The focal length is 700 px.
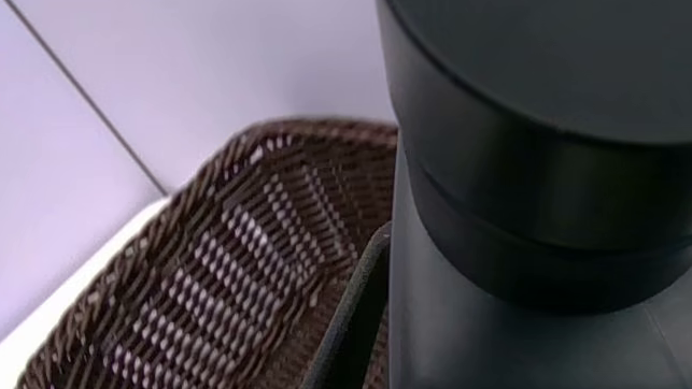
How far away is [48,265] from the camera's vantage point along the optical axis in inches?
22.92

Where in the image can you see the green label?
(607, 143)

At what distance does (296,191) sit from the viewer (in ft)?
1.47

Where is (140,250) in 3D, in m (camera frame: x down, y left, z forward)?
(0.031, 0.108, 0.397)

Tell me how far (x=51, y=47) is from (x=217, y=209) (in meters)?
0.23

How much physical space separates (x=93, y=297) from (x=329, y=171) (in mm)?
145

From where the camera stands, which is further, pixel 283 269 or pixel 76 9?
pixel 76 9

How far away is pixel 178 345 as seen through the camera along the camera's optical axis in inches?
15.83

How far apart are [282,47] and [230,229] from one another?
10.9cm

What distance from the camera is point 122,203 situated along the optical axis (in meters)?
0.62

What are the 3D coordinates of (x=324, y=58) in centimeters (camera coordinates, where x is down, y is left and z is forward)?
(-7.1, 0.9, 38.4)

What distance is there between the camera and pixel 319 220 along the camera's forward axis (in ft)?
1.49

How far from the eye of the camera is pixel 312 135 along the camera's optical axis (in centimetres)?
41.1

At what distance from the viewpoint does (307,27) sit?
1.228 feet

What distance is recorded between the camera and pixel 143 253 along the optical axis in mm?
397

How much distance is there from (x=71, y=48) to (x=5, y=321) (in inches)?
8.25

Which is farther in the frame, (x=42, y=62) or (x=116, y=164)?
(x=116, y=164)

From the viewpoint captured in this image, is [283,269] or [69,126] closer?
[283,269]
